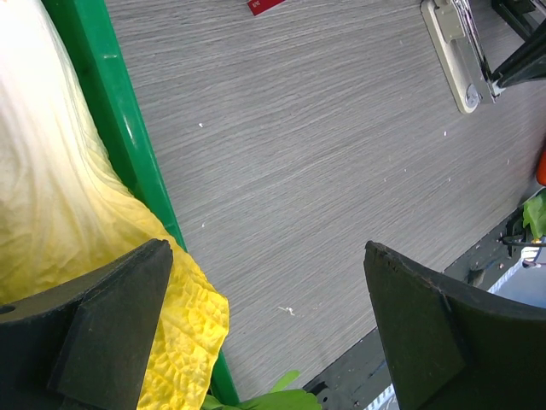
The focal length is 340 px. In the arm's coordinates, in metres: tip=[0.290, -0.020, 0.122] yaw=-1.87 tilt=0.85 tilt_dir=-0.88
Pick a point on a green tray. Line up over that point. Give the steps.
Green tray: at (82, 20)
Going straight down, the gripper lands at: (186, 205)
Error right in the image ~ -0.061 m
Error up in the image ~ 0.094 m
Image right, in the arm's axes = (cos(yaw), sin(yaw)) = (cos(-1.87), sin(-1.87)) = (-0.295, -0.956)
Image up, in the arm's axes = (-sin(yaw), cos(yaw)) = (0.956, -0.295)
Move = error right * image right + error up * image up = -0.061 * (-0.295, -0.956) + 0.094 * (0.956, -0.295) = (0.108, 0.031) m
New position = tip + move = (0.290, -0.020) + (0.108, 0.031) = (0.398, 0.011) m
Distance to move = sqrt(0.108**2 + 0.031**2) = 0.112 m
Lined up to begin with (within 0.02 m)? 0.112 >= 0.02, so no
